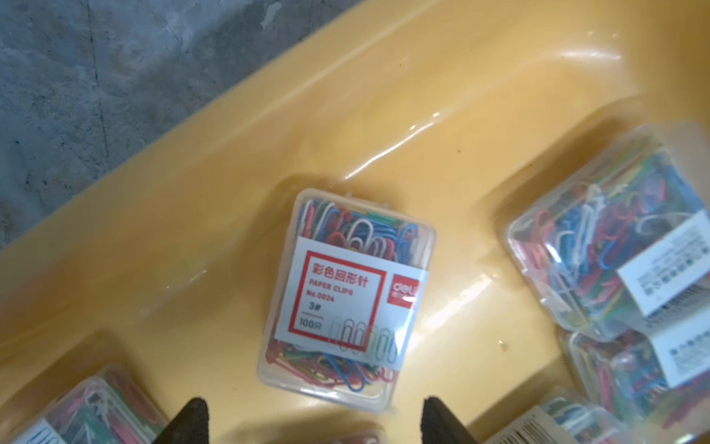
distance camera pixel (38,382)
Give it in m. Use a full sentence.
Pixel (38,382) appears at a camera distance of 0.119 metres.

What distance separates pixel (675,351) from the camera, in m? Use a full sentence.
The distance between the lens and pixel (675,351) is 0.136 metres.

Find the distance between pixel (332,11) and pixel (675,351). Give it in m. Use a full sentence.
Measured point to point, pixel (332,11) and pixel (675,351) are 0.181 metres apart.

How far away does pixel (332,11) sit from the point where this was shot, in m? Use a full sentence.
Seen from the camera, pixel (332,11) lies at a depth of 0.131 metres.

